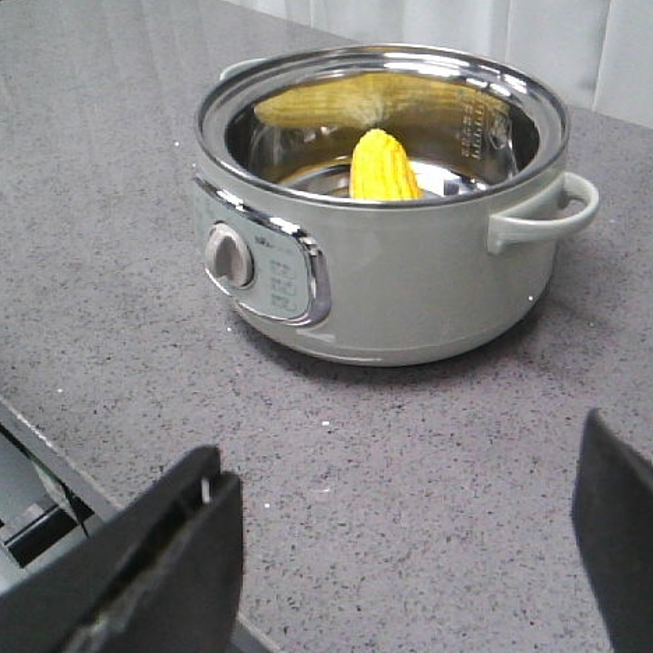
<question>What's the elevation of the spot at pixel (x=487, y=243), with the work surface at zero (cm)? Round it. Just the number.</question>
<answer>10</answer>
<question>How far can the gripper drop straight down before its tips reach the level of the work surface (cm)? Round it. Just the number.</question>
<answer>22</answer>
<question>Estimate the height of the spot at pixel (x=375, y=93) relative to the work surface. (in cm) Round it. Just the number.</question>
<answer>11</answer>
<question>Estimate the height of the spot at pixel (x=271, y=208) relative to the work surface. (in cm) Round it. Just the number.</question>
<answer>12</answer>
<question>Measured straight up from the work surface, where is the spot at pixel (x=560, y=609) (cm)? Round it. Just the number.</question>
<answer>0</answer>
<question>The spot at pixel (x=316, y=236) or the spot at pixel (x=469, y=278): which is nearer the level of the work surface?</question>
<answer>spot at pixel (x=469, y=278)</answer>
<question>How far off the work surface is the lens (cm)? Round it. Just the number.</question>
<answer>32</answer>
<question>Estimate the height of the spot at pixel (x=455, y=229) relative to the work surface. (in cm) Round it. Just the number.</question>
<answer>12</answer>
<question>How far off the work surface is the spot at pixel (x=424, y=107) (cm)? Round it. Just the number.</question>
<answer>10</answer>
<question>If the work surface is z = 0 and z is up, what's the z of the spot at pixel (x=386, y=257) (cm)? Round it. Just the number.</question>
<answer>10</answer>
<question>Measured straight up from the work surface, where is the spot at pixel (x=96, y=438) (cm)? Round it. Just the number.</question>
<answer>0</answer>
